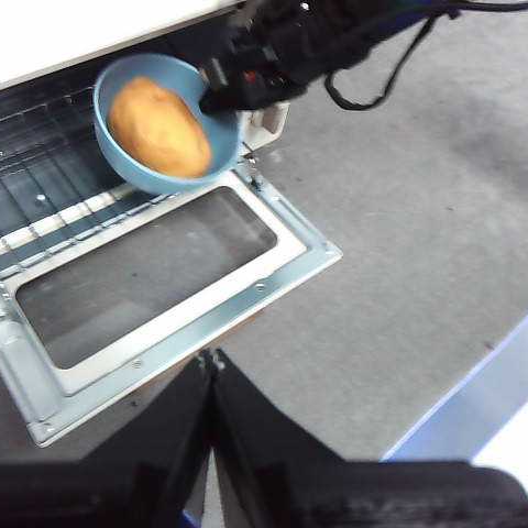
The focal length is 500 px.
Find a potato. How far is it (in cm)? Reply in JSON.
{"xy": [157, 127], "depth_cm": 39.8}
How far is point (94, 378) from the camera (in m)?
0.37
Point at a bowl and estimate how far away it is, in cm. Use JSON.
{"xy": [108, 122], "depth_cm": 41.2}
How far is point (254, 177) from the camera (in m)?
0.51
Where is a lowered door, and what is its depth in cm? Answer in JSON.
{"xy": [149, 274], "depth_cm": 46.9}
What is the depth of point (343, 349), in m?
0.44
